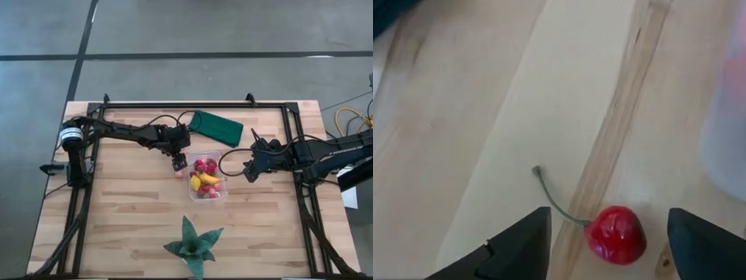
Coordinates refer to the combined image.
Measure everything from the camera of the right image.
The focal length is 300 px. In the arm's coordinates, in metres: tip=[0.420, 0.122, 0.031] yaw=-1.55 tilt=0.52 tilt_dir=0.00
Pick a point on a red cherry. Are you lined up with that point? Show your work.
Red cherry: pixel (617, 235)
Spot straight below the gripper: (608, 220)
Offset right in the picture ~ 0.003 m
Offset up in the picture ~ -0.005 m
Picture right, in the arm's axes = (cos(yaw), sin(yaw)) = (cos(-1.55), sin(-1.55)) = (0.021, -1.000)
Picture up, in the arm's axes = (-sin(yaw), cos(yaw)) = (1.000, 0.021)
Move = offset right * picture right + offset up * picture up = 0.003 * (0.021, -1.000) + (-0.005) * (1.000, 0.021) = (-0.005, -0.003) m
Target = tip + move = (0.420, 0.122) + (-0.005, -0.003) = (0.415, 0.119) m
Length of the move = sqrt((-0.005)**2 + (-0.003)**2) = 0.006 m
Lined up (within 0.02 m)? 0.006 < 0.02, so yes
